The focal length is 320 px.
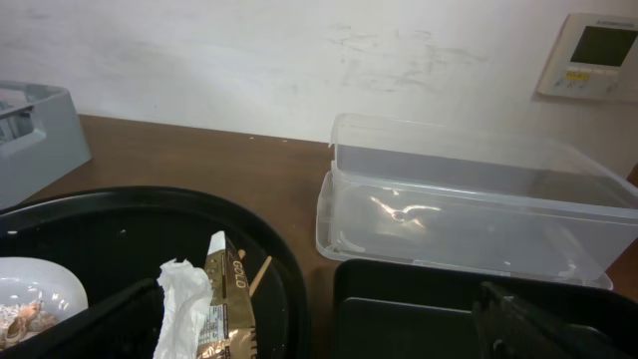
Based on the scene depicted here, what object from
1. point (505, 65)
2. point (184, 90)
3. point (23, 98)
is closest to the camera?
point (23, 98)

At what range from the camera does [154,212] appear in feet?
1.272

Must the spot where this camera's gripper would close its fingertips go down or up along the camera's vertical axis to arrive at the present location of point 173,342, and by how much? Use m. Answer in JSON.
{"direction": "down", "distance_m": 0.064}

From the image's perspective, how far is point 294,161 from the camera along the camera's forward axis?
21.70 inches

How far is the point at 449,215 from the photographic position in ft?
1.021

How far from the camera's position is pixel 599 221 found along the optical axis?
0.297 m

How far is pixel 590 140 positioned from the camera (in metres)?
0.580

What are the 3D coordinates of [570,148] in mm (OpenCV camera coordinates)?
(338, -40, 425)

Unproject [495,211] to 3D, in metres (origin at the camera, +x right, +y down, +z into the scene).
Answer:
(0.168, 0.031, 0.301)

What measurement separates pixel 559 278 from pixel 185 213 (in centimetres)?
43.1

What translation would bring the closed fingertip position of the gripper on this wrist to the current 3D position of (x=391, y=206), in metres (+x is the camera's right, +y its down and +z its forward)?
(0.073, -0.007, 0.217)

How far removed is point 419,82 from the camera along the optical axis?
559mm

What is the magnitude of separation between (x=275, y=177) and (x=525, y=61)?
17.71 inches

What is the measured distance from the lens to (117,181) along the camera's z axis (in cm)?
44.4

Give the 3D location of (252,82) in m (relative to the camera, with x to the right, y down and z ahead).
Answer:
(-0.115, -0.174, 0.585)

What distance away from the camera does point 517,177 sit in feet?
1.610

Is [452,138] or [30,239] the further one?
[452,138]

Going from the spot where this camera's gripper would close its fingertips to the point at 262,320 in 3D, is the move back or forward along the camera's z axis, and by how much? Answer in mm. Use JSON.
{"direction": "forward", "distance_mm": 179}

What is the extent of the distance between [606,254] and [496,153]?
0.189 metres

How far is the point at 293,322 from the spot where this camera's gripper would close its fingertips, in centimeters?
19.7

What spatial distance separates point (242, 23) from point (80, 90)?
0.356m

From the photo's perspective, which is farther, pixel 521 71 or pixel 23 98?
pixel 521 71

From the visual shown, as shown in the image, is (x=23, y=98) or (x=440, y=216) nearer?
(x=440, y=216)

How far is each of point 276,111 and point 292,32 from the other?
0.463 ft

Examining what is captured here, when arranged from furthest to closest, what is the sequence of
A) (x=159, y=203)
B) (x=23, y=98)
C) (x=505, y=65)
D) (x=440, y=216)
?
(x=505, y=65), (x=23, y=98), (x=159, y=203), (x=440, y=216)

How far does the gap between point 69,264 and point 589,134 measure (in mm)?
793

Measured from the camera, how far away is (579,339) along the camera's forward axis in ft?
0.200
